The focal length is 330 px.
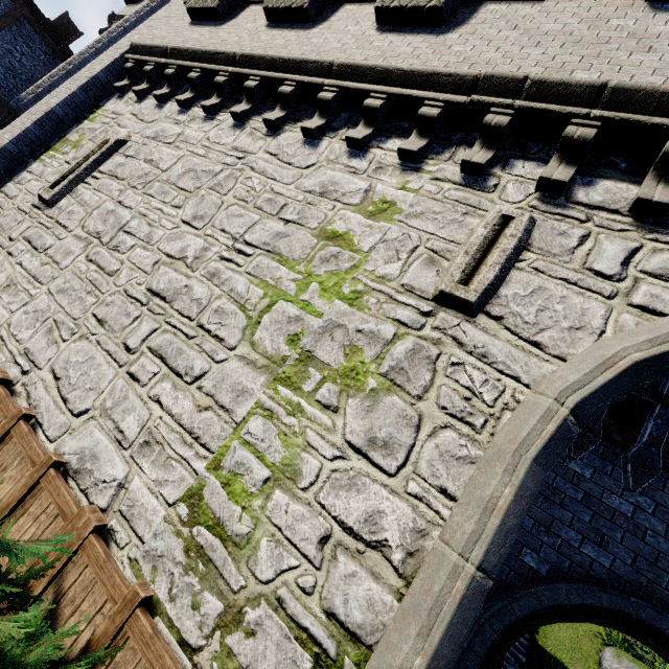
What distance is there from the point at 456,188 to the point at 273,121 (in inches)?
150

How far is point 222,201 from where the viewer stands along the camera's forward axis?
228 inches

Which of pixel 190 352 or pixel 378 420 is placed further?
pixel 190 352

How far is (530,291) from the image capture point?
3623 mm

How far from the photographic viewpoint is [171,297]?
5016mm

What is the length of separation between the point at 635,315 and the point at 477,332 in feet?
4.74

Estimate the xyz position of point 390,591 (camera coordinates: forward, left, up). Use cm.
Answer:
(275, -46, -211)

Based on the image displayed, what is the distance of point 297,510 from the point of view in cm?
320

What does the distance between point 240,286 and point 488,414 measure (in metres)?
3.52

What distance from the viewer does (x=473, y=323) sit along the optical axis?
3.62 meters

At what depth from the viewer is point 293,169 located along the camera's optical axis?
570cm

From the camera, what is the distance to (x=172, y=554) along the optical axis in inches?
130

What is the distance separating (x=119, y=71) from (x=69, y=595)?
12104 millimetres

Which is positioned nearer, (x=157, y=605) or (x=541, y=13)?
(x=157, y=605)

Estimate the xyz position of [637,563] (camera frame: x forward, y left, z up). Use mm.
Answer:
(4281, -3873, -2937)

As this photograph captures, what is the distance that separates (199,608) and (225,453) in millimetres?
1342

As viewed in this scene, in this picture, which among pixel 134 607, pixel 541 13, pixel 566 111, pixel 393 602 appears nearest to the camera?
pixel 393 602

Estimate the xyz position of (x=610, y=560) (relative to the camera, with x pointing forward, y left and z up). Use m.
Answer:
(4.35, -3.60, -2.94)

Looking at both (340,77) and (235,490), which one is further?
(340,77)

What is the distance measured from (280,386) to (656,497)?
528 centimetres

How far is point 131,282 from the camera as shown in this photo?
5.41 meters

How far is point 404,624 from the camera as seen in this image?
2508 mm

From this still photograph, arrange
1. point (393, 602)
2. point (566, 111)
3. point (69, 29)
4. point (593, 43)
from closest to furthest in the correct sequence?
point (393, 602)
point (566, 111)
point (593, 43)
point (69, 29)
